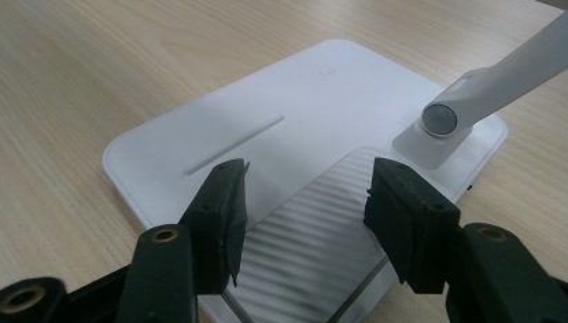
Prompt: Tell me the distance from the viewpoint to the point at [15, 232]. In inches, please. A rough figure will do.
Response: 4

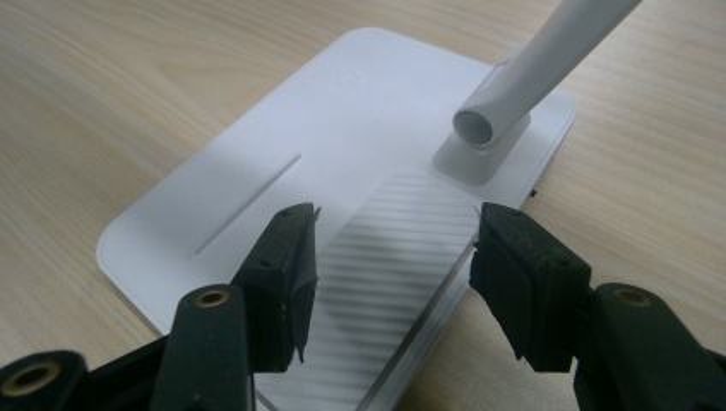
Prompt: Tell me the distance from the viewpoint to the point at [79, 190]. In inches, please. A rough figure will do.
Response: 7

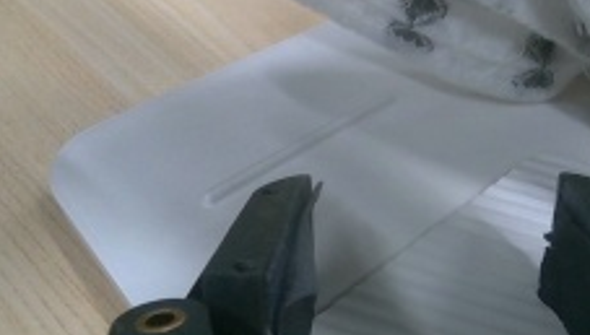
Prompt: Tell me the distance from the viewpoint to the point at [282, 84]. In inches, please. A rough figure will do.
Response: 6

